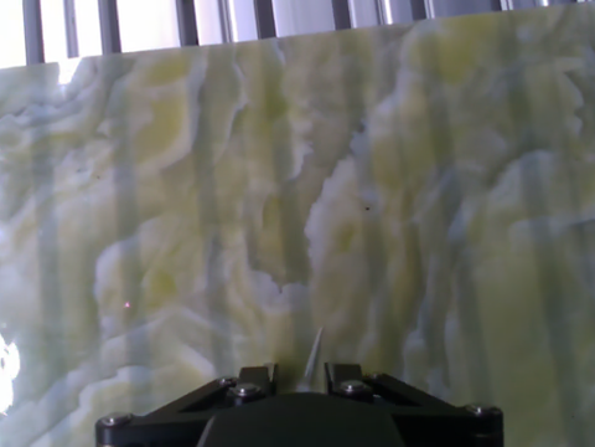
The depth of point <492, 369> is 26.3 cm.
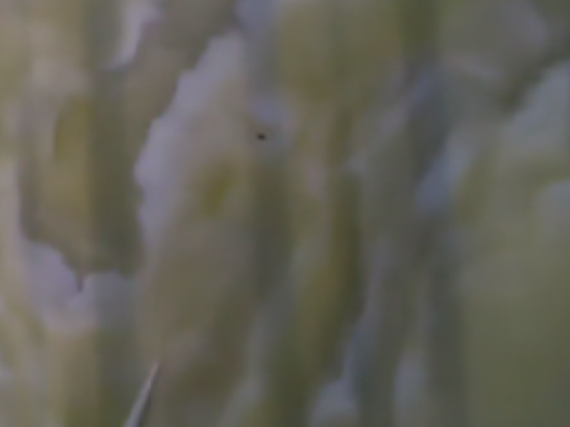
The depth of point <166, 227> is 28.1 cm.
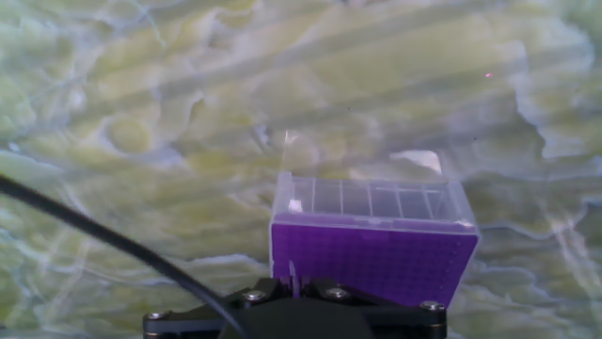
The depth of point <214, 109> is 25.1 cm.
